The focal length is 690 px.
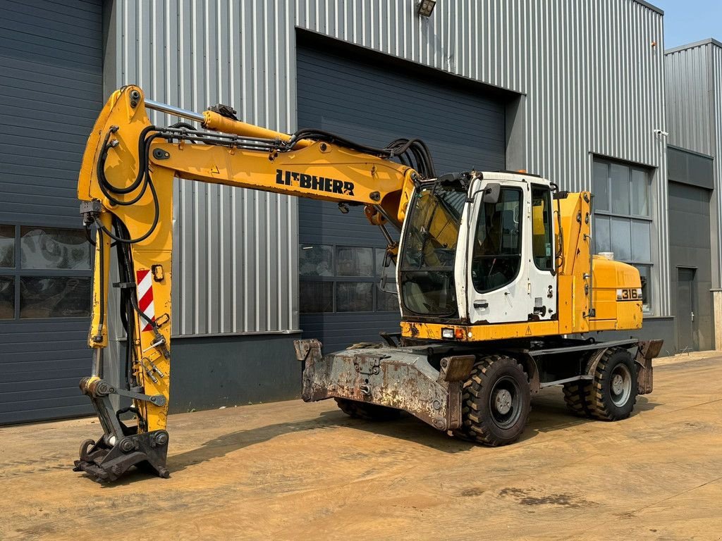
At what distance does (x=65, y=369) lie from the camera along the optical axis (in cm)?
1038

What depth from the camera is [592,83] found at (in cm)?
1870

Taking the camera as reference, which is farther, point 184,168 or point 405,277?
point 405,277

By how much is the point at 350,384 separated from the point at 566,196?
3.91m

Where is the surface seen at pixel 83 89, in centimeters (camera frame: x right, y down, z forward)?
(-436, -284, 1083)

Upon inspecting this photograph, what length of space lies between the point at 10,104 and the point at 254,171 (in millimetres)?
4901

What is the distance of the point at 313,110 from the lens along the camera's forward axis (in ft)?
43.6

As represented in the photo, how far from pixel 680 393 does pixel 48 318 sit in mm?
10992

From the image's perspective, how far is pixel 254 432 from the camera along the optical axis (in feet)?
30.1

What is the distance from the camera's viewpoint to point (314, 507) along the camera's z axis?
6016 millimetres

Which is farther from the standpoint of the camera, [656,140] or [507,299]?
[656,140]

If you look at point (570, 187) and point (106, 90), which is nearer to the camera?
point (106, 90)

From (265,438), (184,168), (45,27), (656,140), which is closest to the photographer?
(184,168)

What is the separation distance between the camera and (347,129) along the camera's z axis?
543 inches

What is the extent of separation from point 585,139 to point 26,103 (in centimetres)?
1382

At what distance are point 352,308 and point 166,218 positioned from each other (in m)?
7.04

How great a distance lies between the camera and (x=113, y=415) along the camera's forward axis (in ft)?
21.5

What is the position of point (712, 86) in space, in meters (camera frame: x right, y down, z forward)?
(11.87, -6.20, 23.27)

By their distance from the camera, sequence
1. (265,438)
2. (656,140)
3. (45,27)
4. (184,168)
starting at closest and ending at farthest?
(184,168)
(265,438)
(45,27)
(656,140)

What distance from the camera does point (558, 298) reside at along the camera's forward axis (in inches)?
362

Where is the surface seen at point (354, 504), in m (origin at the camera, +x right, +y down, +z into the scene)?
(-0.06, 2.08, 6.11)

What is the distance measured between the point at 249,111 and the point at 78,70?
279 centimetres

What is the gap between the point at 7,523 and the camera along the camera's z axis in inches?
220
